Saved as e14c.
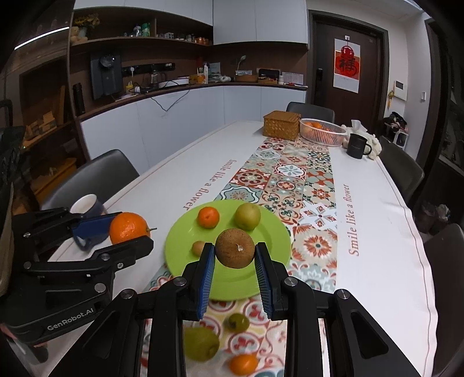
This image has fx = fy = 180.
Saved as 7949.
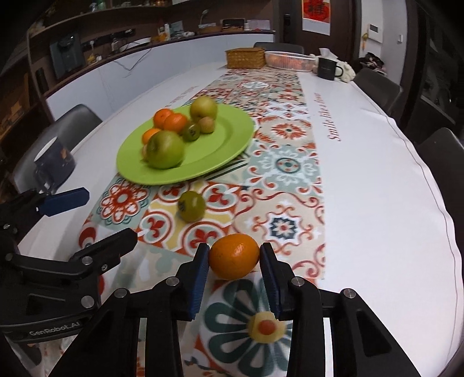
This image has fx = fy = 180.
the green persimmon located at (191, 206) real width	0.027 m.
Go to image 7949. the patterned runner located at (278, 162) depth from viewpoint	0.221 m.
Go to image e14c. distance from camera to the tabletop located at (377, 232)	0.321 m.
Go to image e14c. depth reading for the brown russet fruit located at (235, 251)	0.107 m.
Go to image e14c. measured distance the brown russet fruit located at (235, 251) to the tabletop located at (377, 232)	0.402 m.
